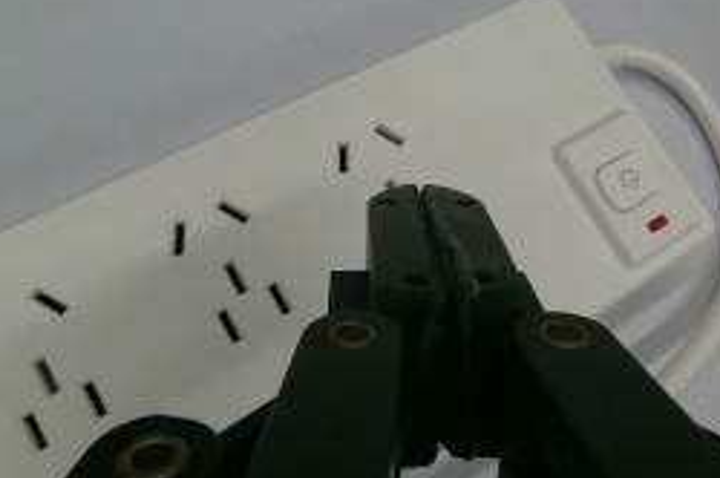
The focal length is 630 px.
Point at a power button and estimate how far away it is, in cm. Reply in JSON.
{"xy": [629, 177], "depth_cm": 16.8}
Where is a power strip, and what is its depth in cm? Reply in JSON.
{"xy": [119, 312], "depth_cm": 13.7}
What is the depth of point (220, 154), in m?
0.152
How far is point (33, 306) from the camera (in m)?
0.134
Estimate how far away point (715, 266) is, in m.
0.197
